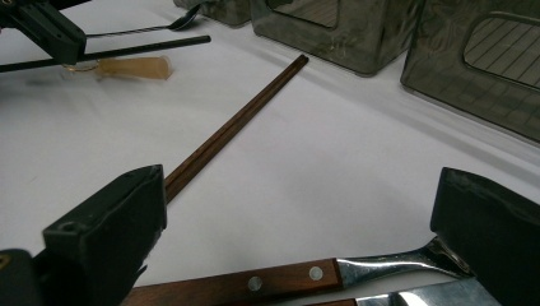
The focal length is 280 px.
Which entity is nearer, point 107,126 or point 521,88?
point 521,88

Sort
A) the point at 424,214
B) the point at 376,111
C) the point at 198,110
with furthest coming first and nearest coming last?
the point at 198,110
the point at 376,111
the point at 424,214

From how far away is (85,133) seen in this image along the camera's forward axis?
0.22 metres

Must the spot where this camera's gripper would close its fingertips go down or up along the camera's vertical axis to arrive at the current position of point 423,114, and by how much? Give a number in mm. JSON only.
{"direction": "up", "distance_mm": 35}

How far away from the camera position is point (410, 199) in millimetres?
147

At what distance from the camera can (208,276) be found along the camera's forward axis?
0.442ft

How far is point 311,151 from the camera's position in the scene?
17.9 cm

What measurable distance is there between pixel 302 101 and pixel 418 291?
0.14m

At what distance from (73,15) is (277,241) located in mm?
495

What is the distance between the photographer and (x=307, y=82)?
0.23 m

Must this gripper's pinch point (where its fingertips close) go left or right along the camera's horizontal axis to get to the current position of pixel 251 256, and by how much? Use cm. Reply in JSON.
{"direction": "left", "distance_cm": 1.8}

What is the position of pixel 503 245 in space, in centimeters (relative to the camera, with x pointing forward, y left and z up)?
(6.2, -5.3, -2.1)

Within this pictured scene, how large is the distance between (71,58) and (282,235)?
8.50 inches

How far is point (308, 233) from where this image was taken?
14.2 cm

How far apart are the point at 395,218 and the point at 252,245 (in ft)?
0.24

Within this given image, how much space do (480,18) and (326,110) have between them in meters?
0.10

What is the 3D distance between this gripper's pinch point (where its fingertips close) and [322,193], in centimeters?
5.2

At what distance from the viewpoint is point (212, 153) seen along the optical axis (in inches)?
7.32

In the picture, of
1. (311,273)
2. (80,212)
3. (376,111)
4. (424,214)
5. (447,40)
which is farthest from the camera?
(376,111)

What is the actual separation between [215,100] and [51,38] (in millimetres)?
130

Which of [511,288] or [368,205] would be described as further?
[368,205]

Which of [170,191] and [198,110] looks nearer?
[170,191]

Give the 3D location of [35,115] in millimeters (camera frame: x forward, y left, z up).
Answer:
(252, 215, 35)

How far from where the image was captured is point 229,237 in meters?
0.15

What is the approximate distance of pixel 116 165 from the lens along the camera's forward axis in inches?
7.67

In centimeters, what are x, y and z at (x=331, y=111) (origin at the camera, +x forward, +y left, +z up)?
(20.2, -4.6, 3.1)

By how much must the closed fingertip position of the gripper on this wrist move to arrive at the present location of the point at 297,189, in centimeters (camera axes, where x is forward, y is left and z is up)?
(4.9, -0.7, -1.2)
